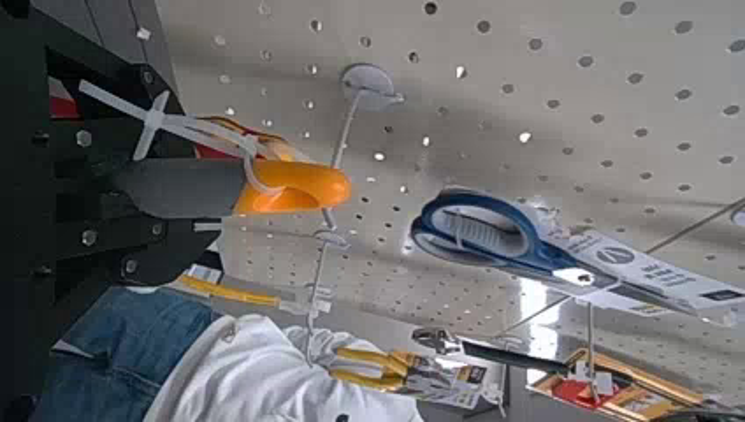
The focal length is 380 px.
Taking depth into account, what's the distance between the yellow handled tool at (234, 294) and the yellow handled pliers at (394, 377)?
Looks like 25.0 centimetres.
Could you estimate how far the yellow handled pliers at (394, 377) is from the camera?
Somewhere near 49.3 centimetres.
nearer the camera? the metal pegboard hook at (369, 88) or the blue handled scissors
That's the blue handled scissors.
